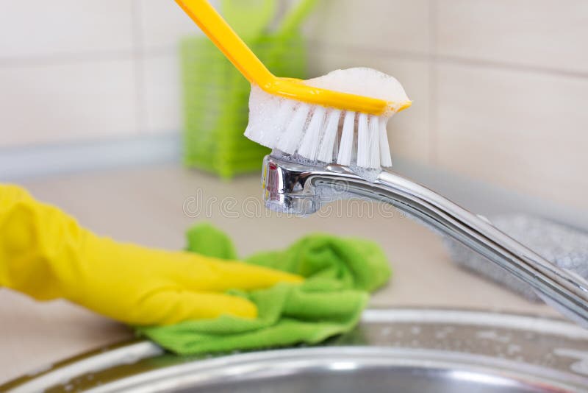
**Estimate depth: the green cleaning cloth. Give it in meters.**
0.941 meters

